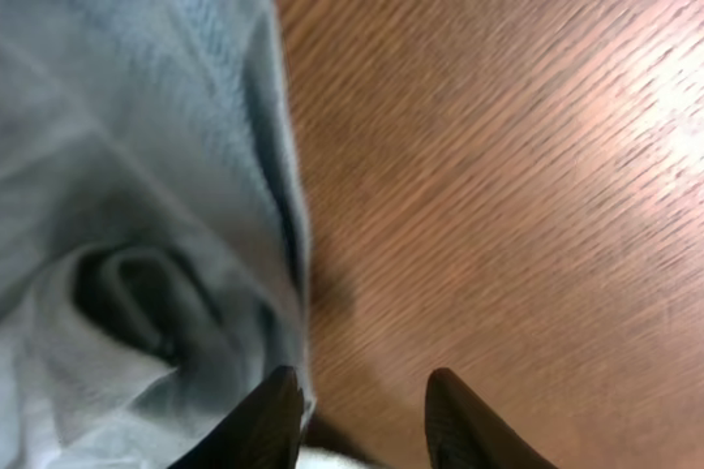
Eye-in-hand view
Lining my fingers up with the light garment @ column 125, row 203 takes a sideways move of 5.9 centimeters left.
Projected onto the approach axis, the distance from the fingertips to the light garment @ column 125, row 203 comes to 2.7 centimeters.
